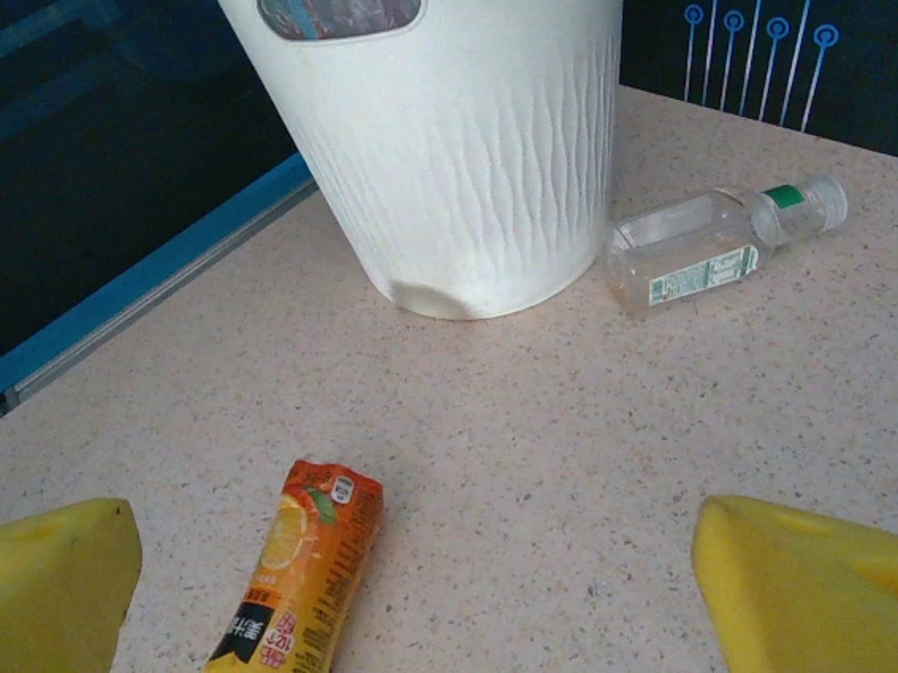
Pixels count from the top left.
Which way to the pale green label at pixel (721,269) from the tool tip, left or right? right
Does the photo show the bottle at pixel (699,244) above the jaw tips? yes
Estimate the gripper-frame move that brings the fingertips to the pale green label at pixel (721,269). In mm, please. 213 millimetres to the right, 96 millimetres down, 319 millimetres forward
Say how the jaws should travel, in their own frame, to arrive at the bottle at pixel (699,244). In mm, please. 201 millimetres to the right, 83 millimetres down, 332 millimetres forward
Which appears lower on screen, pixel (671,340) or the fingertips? the fingertips
